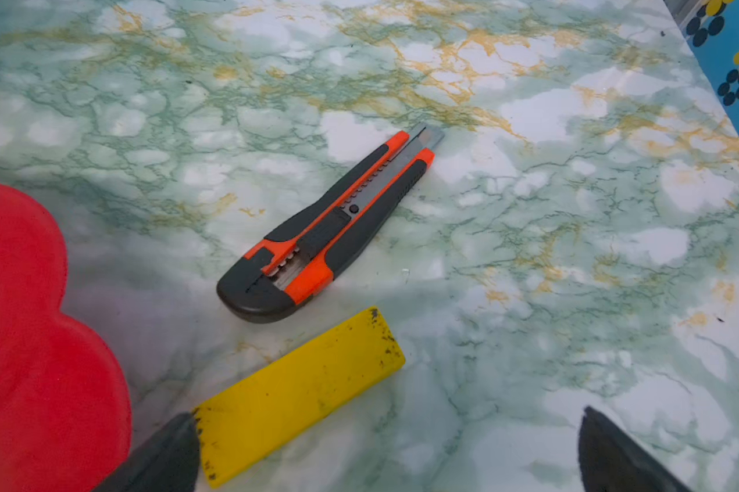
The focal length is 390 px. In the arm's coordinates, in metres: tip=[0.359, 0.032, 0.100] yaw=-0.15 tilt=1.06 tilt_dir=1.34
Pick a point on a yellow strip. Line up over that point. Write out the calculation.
Yellow strip: pixel (299, 394)
Going straight down, the gripper lands at: (352, 456)
Gap right in the image: about -0.025 m
Gap up in the image: about 0.020 m
Image right, in the arm's axes = (cos(yaw), sin(yaw)) = (cos(-0.15), sin(-0.15)) = (0.989, -0.149)
Image up, in the arm's axes = (-sin(yaw), cos(yaw)) = (0.149, 0.989)
Move = gap right * image right + gap up * image up = -0.025 * (0.989, -0.149) + 0.020 * (0.149, 0.989) = (-0.022, 0.024) m
Goal = tip + move = (0.359, 0.032) + (-0.022, 0.024) = (0.337, 0.056) m
Length of the move = sqrt((-0.022)^2 + 0.024^2) = 0.033 m
Lined up before the move (within 0.02 m)? 0.033 >= 0.02, so no
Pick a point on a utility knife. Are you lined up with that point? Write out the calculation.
Utility knife: pixel (330, 227)
Going straight down, the gripper lands at: (352, 456)
Gap right in the image: about -0.017 m
Gap up in the image: about 0.095 m
Image right, in the arm's axes = (cos(yaw), sin(yaw)) = (cos(-0.15), sin(-0.15)) = (0.989, -0.149)
Image up, in the arm's axes = (-sin(yaw), cos(yaw)) = (0.149, 0.989)
Move = gap right * image right + gap up * image up = -0.017 * (0.989, -0.149) + 0.095 * (0.149, 0.989) = (-0.003, 0.096) m
Goal = tip + move = (0.359, 0.032) + (-0.003, 0.096) = (0.356, 0.128) m
Length of the move = sqrt((-0.003)^2 + 0.096^2) = 0.096 m
Lined up (within 0.02 m)? 0.096 >= 0.02, so no
